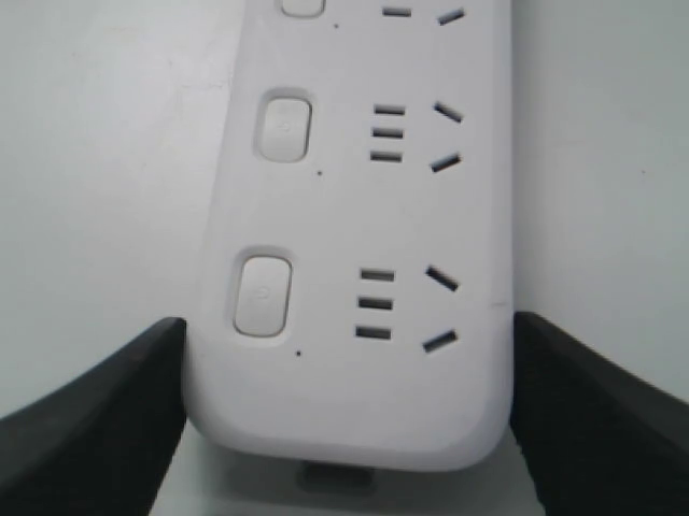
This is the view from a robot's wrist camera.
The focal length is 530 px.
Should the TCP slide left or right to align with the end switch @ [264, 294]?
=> left
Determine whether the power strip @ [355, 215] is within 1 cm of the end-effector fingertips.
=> no
